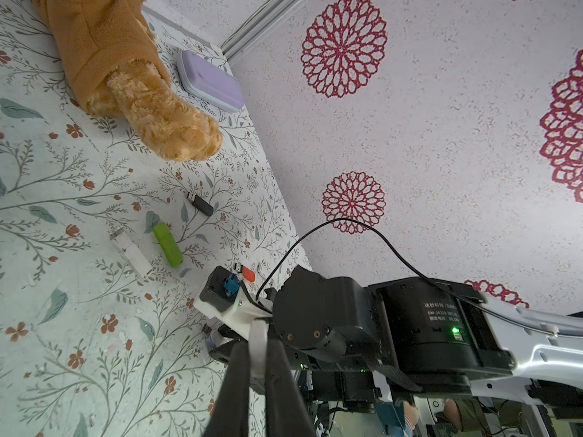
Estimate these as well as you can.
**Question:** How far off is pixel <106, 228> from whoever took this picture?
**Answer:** Depth: 255 millimetres.

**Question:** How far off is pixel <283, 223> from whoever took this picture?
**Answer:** Depth: 673 millimetres.

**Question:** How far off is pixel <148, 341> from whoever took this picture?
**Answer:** Depth: 261 millimetres.

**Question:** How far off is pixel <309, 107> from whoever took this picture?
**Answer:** Depth: 720 millimetres.

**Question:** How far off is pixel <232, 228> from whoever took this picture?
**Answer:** Depth: 465 millimetres.

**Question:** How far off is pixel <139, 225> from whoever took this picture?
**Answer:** Depth: 294 millimetres.

